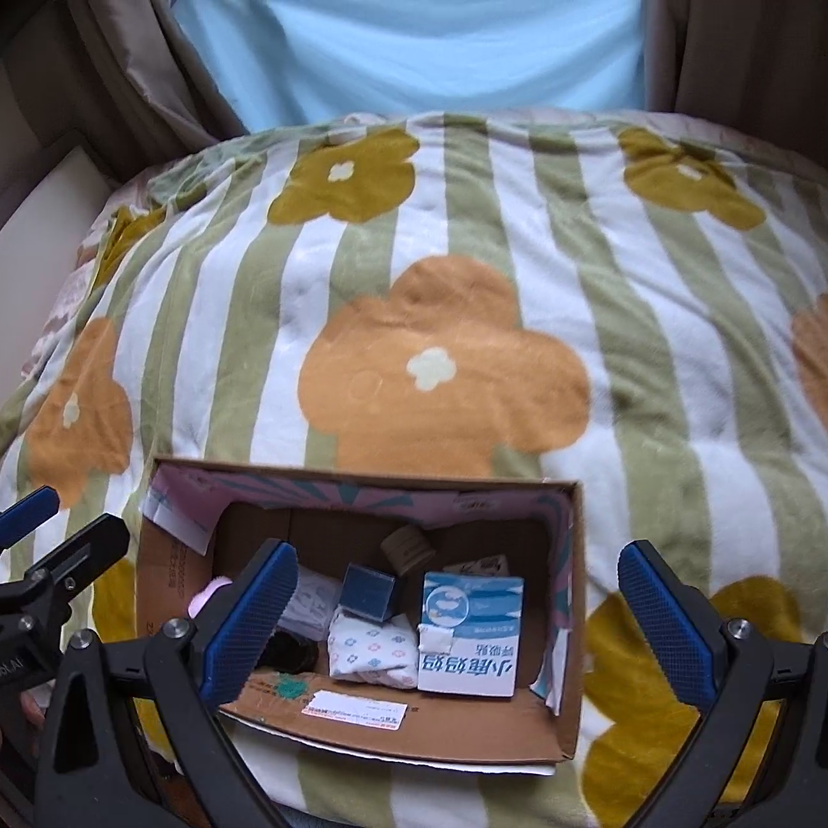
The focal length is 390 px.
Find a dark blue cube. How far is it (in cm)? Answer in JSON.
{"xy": [369, 592], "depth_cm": 26.2}
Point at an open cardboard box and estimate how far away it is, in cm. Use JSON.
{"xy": [389, 732], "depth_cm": 18.4}
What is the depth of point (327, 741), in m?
0.168
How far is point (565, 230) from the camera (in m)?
0.432
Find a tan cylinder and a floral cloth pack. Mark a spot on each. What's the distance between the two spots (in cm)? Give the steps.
Tan cylinder: at (406, 548), depth ~ 27.7 cm
Floral cloth pack: at (371, 649), depth ~ 24.0 cm
Difference across the image ~ 7.1 cm
Depth difference = 27.7 - 24.0 = 3.7 cm
Straight-line distance = sqrt(difference across the image**2 + depth difference**2) = sqrt(7.1**2 + 3.7**2) = 8.0 cm
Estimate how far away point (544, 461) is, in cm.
31.1
